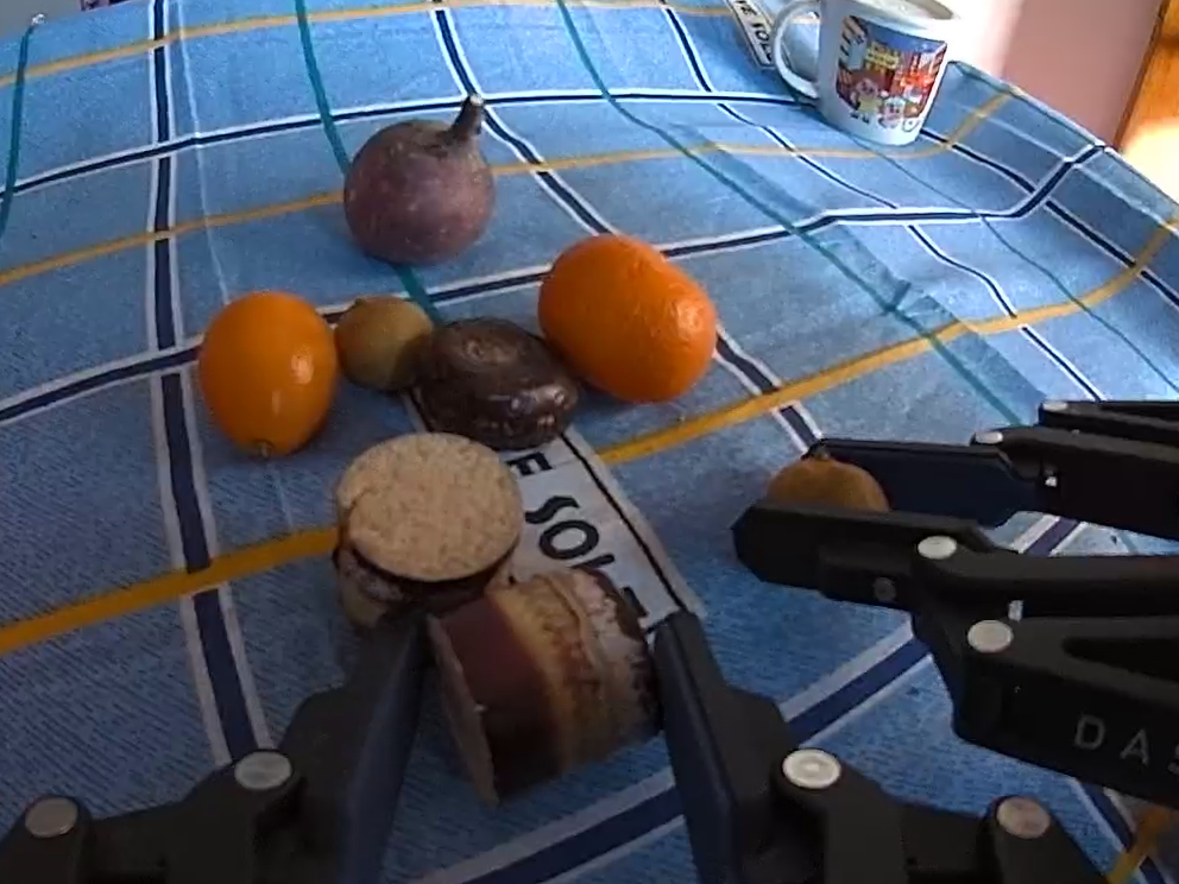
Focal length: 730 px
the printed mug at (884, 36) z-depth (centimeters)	34.6
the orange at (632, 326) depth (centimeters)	17.0
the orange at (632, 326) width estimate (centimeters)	4.6
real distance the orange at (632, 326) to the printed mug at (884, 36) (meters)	0.334
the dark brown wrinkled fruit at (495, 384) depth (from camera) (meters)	0.162
